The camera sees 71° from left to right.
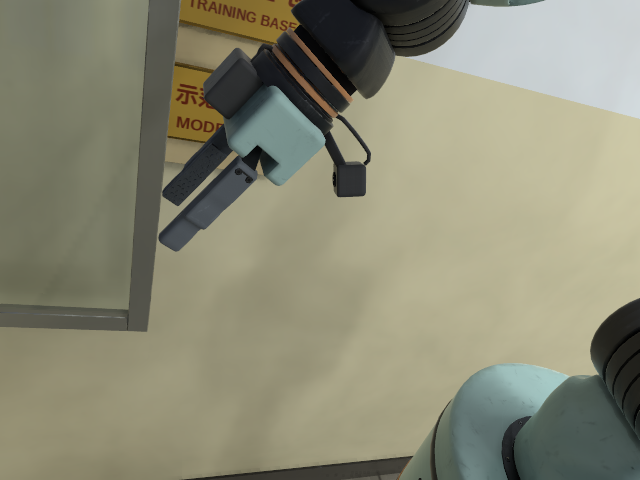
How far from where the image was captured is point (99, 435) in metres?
1.248

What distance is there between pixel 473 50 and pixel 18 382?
1239 millimetres

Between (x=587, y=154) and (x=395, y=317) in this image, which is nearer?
(x=587, y=154)

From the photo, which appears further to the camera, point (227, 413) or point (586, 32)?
point (227, 413)

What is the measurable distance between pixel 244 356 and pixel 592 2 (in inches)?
43.56

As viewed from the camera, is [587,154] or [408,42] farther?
[587,154]

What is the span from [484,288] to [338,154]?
1081 millimetres

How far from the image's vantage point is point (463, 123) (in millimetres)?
943

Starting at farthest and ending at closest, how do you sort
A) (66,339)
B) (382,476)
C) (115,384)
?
(382,476) > (115,384) > (66,339)

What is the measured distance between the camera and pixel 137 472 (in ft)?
4.587

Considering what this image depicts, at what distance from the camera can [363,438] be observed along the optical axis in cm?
162.1

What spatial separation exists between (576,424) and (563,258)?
97.7 cm

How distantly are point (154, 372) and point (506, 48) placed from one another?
3.599 ft

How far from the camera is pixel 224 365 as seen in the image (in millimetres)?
1205

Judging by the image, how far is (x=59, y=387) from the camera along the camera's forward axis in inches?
43.45

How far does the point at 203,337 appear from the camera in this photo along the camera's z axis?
1.124 meters

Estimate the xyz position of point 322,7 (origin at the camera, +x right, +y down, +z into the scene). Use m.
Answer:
(0.001, -0.138, 0.267)

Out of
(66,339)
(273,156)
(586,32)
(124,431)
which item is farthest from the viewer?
(124,431)

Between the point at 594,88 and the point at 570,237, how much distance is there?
43.3 cm

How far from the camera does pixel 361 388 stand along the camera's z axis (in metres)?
1.430

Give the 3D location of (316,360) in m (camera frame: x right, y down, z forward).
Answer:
(-0.010, 0.346, 1.289)

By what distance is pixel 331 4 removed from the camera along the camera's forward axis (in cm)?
26.5

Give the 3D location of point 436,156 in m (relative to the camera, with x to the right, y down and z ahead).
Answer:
(0.253, -0.181, 0.975)
